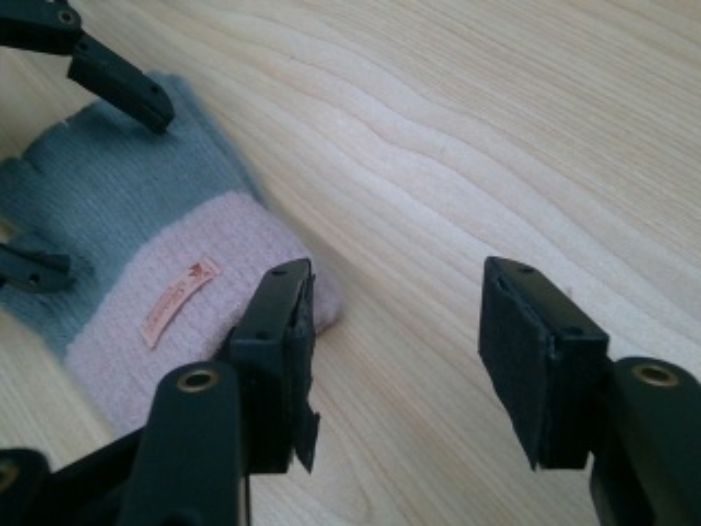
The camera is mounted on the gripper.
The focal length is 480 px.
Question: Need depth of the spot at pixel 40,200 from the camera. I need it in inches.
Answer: about 8.3 inches

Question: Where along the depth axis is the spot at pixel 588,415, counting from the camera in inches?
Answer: about 2.8 inches

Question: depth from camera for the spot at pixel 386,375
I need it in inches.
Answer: about 6.6 inches

